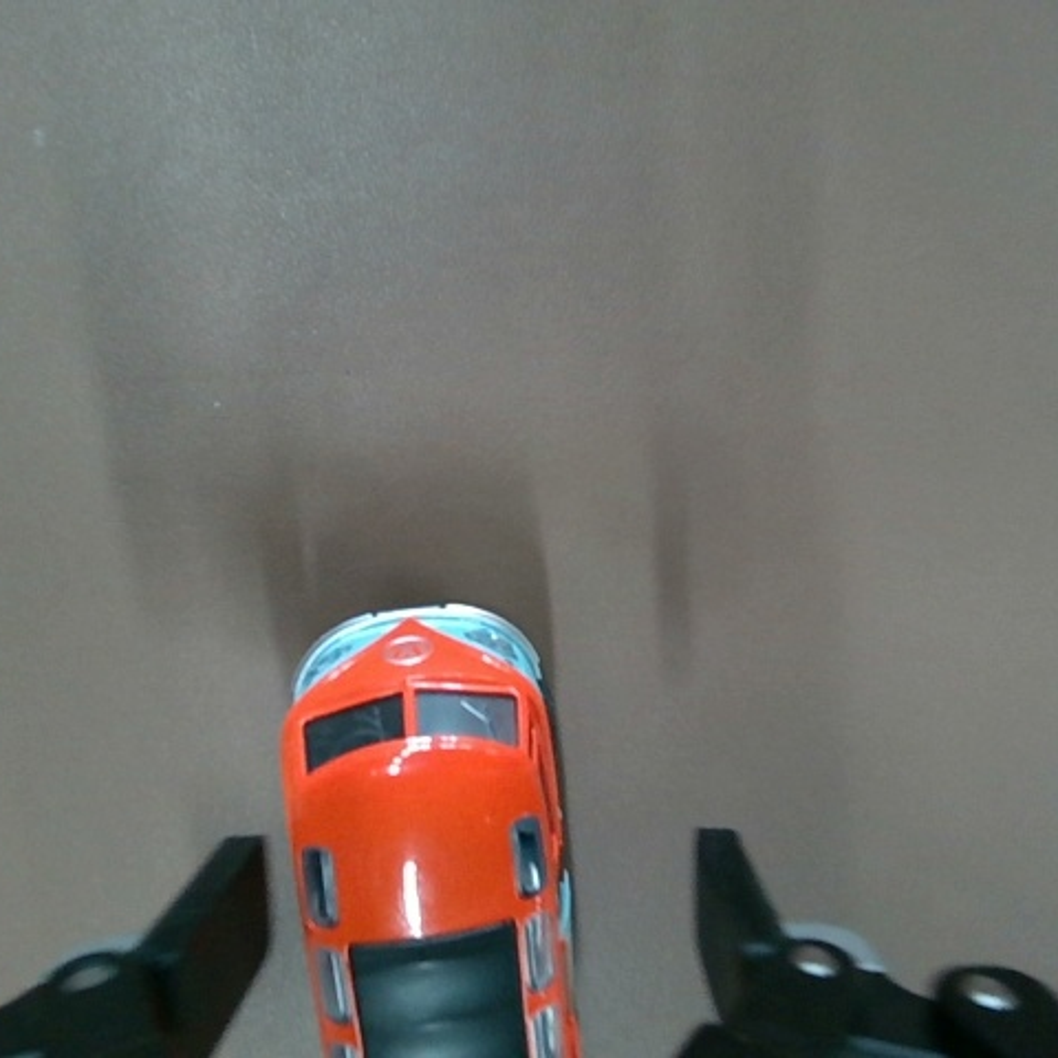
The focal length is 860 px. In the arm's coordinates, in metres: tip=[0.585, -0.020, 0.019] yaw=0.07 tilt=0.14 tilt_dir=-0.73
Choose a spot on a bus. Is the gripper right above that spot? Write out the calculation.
Bus: at (422, 858)
Where the gripper would land: (484, 861)
Gap right in the picture ≈ -0.011 m
Gap up in the picture ≈ 0.017 m
Picture right, in the arm's axes = (cos(yaw), sin(yaw)) = (cos(0.07), sin(0.07)) = (0.998, 0.070)
Picture up, in the arm's axes = (-sin(yaw), cos(yaw)) = (-0.070, 0.998)
Move = gap right · picture right + gap up · picture up = -0.011 · (0.998, 0.070) + 0.017 · (-0.070, 0.998) = (-0.012, 0.016) m
New position = tip + move = (0.585, -0.020) + (-0.012, 0.016) = (0.573, -0.004) m
Distance to move = √((-0.012)² + 0.016²) = 0.02000 m
Lined up (within 0.02 m)? 0.02000 ≥ 0.02, so no
